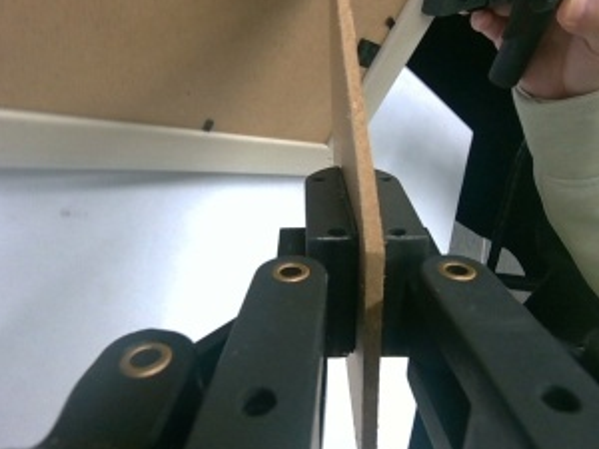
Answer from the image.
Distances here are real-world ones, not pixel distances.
<question>Please determine how far apart the spot at [88, 346] and the spot at [586, 220] are.</question>
<answer>38.4 cm</answer>
<question>Need to know how much deeper the spot at [548, 178] is than the spot at [98, 318].</question>
<answer>18.8 cm</answer>
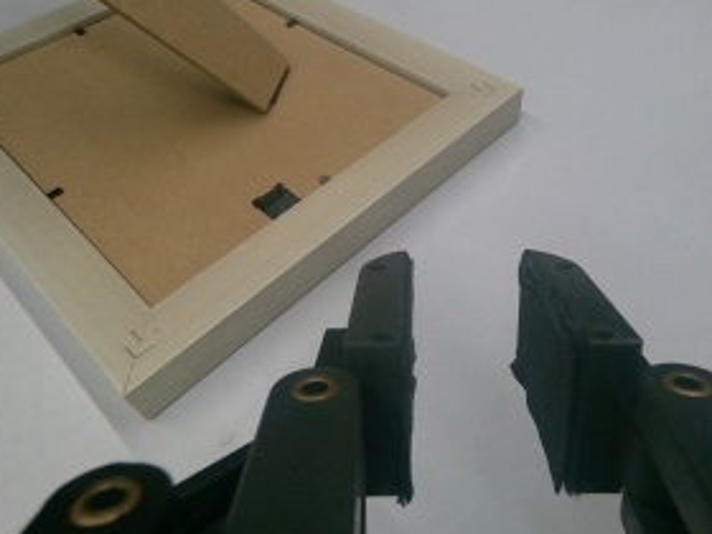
<question>Please determine how far apart the spot at [21, 115] and the spot at [520, 448] are.</question>
<answer>26.6 cm</answer>
<question>Need to know how much deeper the spot at [21, 115] is than the spot at [67, 448].</question>
<answer>9.1 cm</answer>
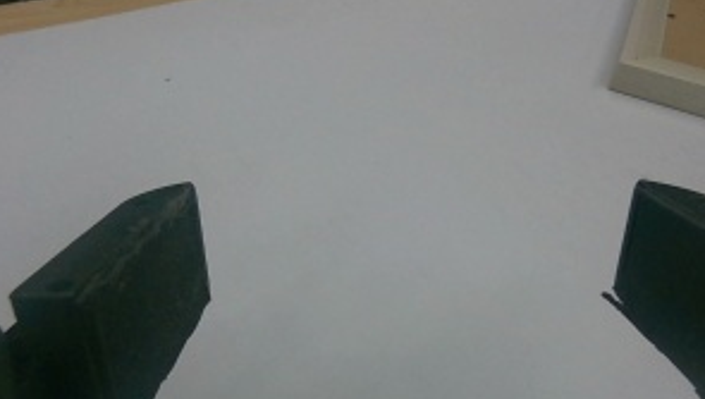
<question>Please determine how far apart the spot at [667, 201] and the spot at [299, 137] are.</question>
<answer>19.8 cm</answer>
